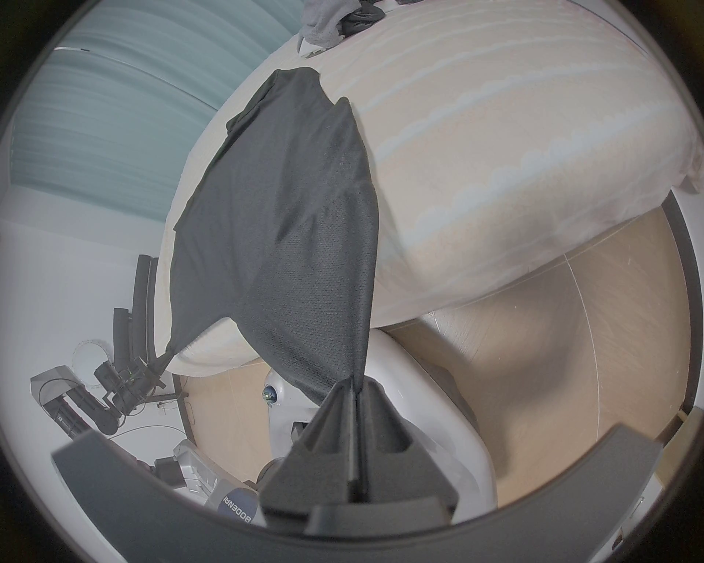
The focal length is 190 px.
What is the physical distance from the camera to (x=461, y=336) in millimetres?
448

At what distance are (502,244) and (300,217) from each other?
0.17 metres

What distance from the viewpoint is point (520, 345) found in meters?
0.36

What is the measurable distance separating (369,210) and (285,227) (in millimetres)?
80

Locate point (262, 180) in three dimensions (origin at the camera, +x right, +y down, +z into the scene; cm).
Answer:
(-11.0, -12.4, 20.4)

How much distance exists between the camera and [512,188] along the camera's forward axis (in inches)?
3.70

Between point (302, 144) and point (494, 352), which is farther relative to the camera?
point (494, 352)

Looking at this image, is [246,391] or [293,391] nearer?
[293,391]

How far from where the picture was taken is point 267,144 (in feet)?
0.72

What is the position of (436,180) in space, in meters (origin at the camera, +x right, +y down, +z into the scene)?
(0.058, -0.069, 0.114)

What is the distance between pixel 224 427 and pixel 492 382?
1.59m

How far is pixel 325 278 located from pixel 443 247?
8.5cm

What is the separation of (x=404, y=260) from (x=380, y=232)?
0.086ft

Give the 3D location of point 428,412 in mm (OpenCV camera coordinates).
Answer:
(118, 203, 246)

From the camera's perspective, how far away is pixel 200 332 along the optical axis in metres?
0.27

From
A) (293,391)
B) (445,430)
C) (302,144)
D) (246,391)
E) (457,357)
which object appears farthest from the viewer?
(246,391)

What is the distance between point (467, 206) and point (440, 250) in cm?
3.5

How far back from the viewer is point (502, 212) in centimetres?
10.3

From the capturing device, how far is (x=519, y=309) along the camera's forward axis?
15.00 inches

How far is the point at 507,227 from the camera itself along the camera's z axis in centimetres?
11.0

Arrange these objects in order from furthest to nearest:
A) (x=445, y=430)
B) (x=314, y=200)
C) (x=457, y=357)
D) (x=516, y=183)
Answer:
1. (x=457, y=357)
2. (x=445, y=430)
3. (x=314, y=200)
4. (x=516, y=183)

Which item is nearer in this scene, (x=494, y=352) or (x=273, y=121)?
(x=273, y=121)

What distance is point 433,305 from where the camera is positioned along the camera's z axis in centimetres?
21.9
